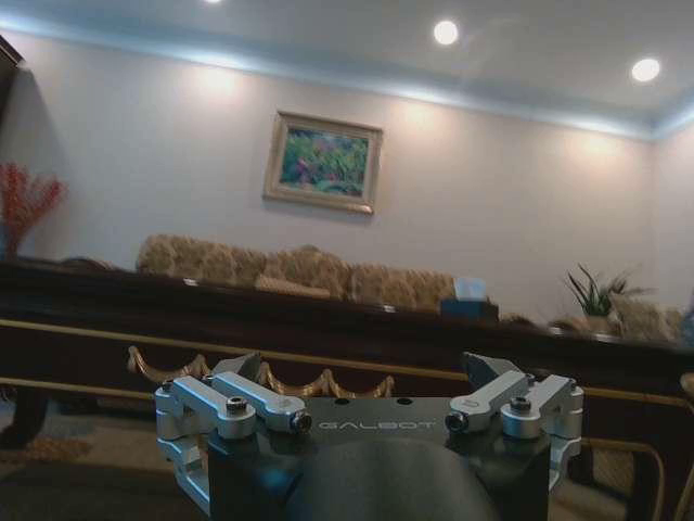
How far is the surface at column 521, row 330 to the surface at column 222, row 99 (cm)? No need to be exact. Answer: approx. 292 cm
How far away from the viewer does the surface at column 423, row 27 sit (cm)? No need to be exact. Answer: approx. 281 cm
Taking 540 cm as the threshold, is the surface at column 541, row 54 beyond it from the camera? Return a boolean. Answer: false
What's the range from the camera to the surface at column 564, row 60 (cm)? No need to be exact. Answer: approx. 295 cm
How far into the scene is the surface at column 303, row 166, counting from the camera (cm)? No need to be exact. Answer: approx. 304 cm
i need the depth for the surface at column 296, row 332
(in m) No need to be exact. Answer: approx. 0.73 m
